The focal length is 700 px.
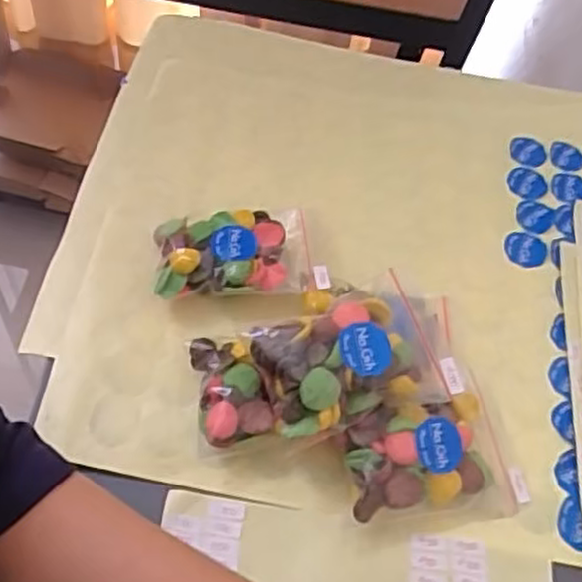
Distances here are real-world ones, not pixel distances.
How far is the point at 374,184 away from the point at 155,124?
0.549 ft

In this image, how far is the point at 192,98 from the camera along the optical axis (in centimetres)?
53.2

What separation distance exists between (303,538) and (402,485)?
59 millimetres

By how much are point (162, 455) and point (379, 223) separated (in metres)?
0.215

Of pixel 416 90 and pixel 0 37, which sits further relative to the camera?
pixel 0 37

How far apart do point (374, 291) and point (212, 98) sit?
0.709 feet

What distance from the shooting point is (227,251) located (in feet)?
1.421

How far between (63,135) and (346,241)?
40.58 inches

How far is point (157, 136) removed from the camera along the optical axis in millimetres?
510

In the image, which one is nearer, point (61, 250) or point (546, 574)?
point (546, 574)

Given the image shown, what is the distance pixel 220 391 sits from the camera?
387mm

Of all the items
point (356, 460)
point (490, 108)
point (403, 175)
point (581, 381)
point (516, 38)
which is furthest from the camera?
point (516, 38)

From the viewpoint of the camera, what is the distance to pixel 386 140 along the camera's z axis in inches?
20.95

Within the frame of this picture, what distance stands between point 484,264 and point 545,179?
0.100 m

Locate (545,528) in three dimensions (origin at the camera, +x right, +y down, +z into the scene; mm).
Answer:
(139, 130, 404)

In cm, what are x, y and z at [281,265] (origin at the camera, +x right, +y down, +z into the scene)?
(-0.7, -1.6, 43.8)

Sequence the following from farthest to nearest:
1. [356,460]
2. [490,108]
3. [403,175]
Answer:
[490,108]
[403,175]
[356,460]

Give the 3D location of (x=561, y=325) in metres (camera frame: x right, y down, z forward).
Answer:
(0.174, 0.022, 0.471)

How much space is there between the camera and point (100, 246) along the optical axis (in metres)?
0.458

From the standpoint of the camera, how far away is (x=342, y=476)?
40.1 cm

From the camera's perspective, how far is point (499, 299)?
0.477 meters

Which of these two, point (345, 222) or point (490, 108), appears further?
point (490, 108)

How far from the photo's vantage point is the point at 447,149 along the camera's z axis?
53.5 cm
